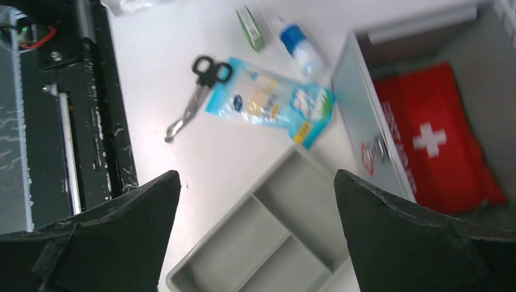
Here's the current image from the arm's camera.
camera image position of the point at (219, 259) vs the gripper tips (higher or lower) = lower
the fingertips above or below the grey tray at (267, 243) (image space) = above
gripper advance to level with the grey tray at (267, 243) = 33 mm
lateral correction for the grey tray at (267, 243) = right
